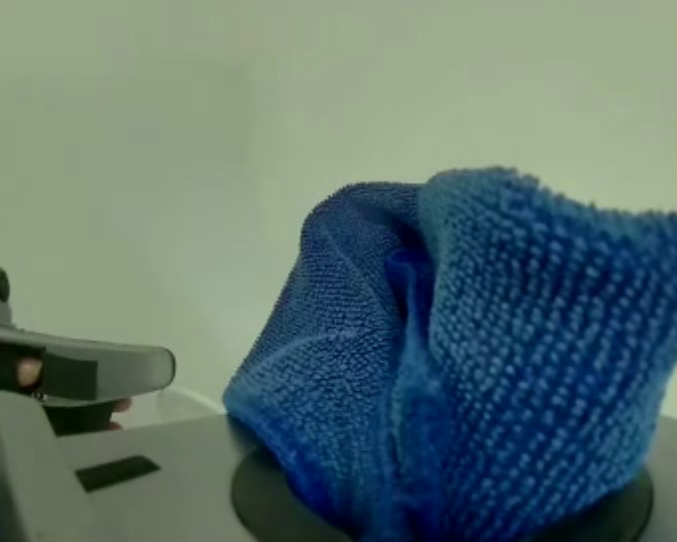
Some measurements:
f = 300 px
Question: Tell me whether point [650, 188] is closer to the camera than point [560, 427]. Return a boolean.
Answer: false

Question: Estimate the distance from the camera to point [544, 369]. Give it in inches. Digits only.
Answer: 1.7

Question: Compute the depth of point [249, 445] in camera coordinates. Give it in inches. Digits only.
Answer: 2.9

Question: What's the distance to point [231, 447] from the camera position (inches)? Digits only.
Answer: 2.9

Question: What's the camera depth reading for point [504, 425] (inches)? Digits only.
Answer: 1.9

Question: Quick check: how far is point [560, 427] from point [504, 425] (inches)? Digits only.
Answer: 0.4

